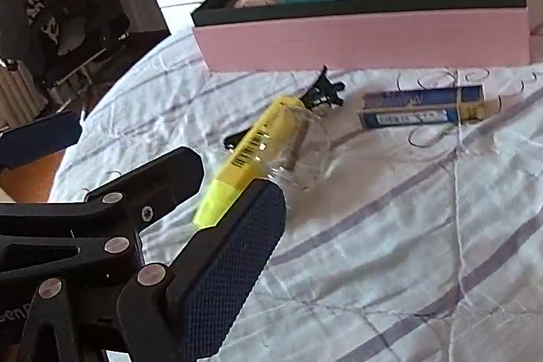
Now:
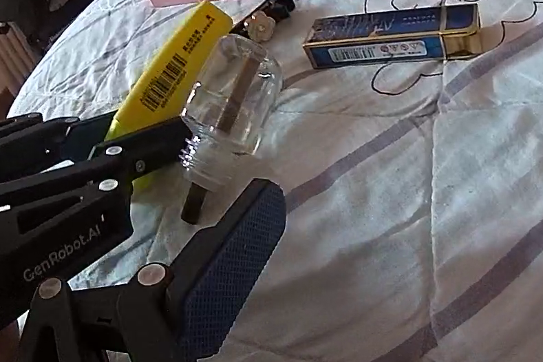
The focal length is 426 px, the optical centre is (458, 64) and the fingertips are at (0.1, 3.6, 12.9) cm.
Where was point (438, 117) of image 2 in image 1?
[457, 161]
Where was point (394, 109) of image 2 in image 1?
[427, 156]
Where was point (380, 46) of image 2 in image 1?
[414, 113]
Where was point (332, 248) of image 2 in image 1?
[391, 243]
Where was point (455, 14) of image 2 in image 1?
[467, 91]
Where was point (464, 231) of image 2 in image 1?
[478, 229]
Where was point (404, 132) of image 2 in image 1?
[435, 171]
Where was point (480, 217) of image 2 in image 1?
[488, 220]
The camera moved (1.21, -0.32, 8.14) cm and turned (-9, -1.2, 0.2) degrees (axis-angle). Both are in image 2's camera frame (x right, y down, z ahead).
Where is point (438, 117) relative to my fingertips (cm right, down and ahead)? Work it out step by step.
Match in image 1: (457, 161)
Lens distortion: small
Without the rotation = (457, 161) rotated by (9, 1.2, -0.2) degrees = (466, 92)
Shift in x = 466 - 438 = 28 px
Pixels from centre = 466 - 458 = 8 px
Depth = (focal length * move right - pixels from centre * move ahead) / shift = (426 * 1.21 - 8 * 8.14) / 28 = (515.46 - 65.12) / 28 = 450.34 / 28 = 16.1 cm
Right of the camera = (x - centre x) * depth / focal length = (438 - 458) * 16.1 / 426 = -0.8 cm
Down from the camera = (y - centre y) * depth / focal length = (117 - 64) * 16.1 / 426 = 2.0 cm
From the fingertips = (right, down, depth) - fingertips = (-0.8, 2.0, 16.1) - (0.1, 3.6, 12.9) = (-0.9, -1.6, 3.2) cm
Is that point where the fingertips would close? no
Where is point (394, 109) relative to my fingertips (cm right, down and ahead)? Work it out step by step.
Match in image 1: (427, 156)
Lens distortion: small
Without the rotation = (427, 156) rotated by (9, 1.2, -0.2) degrees = (437, 88)
Shift in x = 437 - 394 = 43 px
Pixels from centre = 437 - 458 = -21 px
Depth = (focal length * move right - pixels from centre * move ahead) / shift = (426 * 1.21 - (-21) * 8.14) / 43 = (515.46 - (-170.94)) / 43 = 686.4 / 43 = 16.0 cm
Right of the camera = (x - centre x) * depth / focal length = (394 - 458) * 16.0 / 426 = -2.4 cm
Down from the camera = (y - centre y) * depth / focal length = (109 - 64) * 16.0 / 426 = 1.7 cm
From the fingertips = (right, down, depth) - fingertips = (-2.4, 1.7, 16.0) - (0.1, 3.6, 12.9) = (-2.5, -1.9, 3.1) cm
Is that point where the fingertips would close? no
